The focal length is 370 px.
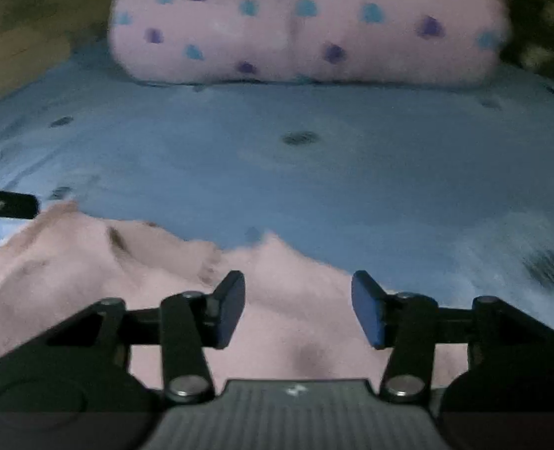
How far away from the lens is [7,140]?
28.43 inches

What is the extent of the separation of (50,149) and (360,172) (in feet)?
1.97

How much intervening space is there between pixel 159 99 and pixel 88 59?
704 millimetres

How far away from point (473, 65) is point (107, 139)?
696 millimetres

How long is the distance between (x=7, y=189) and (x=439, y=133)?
0.72 m

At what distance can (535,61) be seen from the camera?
0.68 m

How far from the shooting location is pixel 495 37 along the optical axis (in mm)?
517

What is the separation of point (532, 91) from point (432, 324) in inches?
30.31

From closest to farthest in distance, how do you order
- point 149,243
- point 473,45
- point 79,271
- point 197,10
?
point 79,271 < point 149,243 < point 473,45 < point 197,10

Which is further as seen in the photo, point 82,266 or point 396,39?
point 396,39

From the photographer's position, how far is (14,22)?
91.3 cm

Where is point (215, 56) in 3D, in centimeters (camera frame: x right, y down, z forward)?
(-13.3, -34.8, 71.0)

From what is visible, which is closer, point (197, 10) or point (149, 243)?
point (149, 243)

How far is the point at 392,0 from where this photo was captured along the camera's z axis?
529 millimetres

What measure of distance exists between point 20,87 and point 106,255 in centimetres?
117.5

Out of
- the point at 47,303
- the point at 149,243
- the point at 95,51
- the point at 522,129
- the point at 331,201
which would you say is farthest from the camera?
the point at 95,51

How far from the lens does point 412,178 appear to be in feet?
1.35

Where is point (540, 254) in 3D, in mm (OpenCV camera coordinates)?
(240, 32, 277)

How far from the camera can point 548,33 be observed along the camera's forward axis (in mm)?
650

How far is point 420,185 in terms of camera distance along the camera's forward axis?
1.303 feet

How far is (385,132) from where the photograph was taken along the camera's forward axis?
20.51 inches

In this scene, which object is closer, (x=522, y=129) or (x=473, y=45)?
(x=522, y=129)

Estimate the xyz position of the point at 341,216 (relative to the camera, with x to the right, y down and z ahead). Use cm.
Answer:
(6.5, -0.8, 37.1)
